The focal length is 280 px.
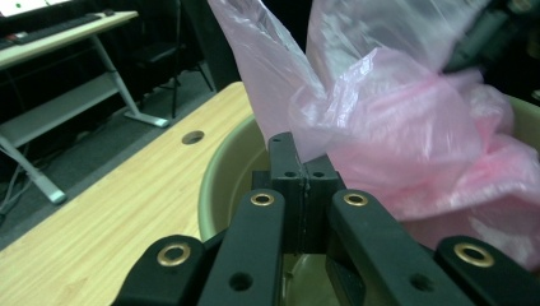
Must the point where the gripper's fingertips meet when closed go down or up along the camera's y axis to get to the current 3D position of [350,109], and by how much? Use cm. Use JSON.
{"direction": "up", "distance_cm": 3.0}

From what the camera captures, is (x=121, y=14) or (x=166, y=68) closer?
(x=121, y=14)

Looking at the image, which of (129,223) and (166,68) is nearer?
(129,223)

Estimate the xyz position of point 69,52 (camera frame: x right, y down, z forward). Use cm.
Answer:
(-130.8, -65.5, 178.6)

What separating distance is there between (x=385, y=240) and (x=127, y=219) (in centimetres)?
45.9

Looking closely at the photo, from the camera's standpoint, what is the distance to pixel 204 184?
179mm

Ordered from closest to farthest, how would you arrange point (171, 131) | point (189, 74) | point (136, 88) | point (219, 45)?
1. point (171, 131)
2. point (219, 45)
3. point (136, 88)
4. point (189, 74)

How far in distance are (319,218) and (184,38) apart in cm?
217.4

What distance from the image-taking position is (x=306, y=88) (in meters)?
0.134

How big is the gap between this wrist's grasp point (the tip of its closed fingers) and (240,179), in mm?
103

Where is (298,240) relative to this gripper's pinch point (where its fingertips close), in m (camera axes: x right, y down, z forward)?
(0.000, 0.021, -0.024)

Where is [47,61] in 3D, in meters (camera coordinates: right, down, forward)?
(-1.388, -0.571, 1.711)

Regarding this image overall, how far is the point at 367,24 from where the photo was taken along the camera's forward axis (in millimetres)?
164

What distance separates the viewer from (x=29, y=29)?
5.199ft

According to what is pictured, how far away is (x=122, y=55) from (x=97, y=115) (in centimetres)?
48.2

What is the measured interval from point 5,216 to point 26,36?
3.197 feet

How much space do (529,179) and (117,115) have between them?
246.0 cm

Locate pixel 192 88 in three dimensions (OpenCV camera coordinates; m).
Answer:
(-0.637, -0.536, 2.285)

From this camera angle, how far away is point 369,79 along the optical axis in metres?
0.150

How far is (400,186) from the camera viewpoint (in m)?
0.147

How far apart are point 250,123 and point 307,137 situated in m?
0.116

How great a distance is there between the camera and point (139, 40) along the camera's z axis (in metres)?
2.102

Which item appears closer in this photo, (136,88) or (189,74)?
(136,88)

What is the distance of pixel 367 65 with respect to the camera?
153 mm

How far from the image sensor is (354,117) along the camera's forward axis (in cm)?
13.7

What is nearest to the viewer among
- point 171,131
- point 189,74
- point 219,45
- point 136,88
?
point 171,131

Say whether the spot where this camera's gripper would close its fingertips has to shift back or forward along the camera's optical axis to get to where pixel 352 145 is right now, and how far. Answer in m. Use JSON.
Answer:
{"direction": "forward", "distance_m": 0.018}
